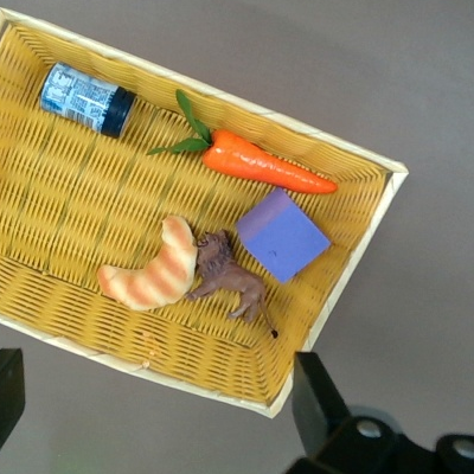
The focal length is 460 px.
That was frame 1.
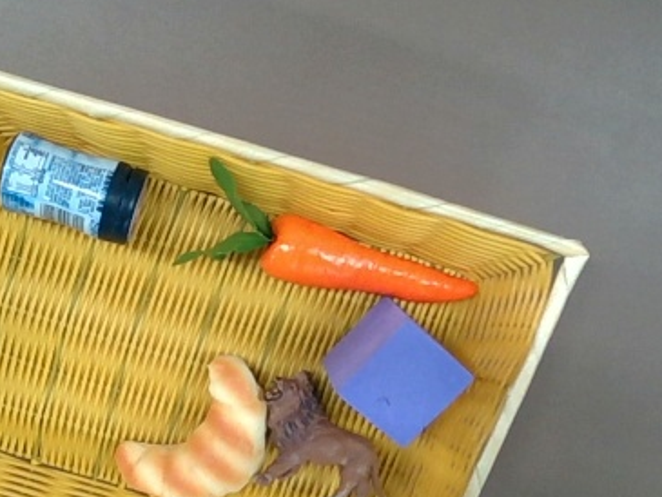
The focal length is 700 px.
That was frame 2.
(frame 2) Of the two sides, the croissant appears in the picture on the left.
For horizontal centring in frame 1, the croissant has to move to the right.
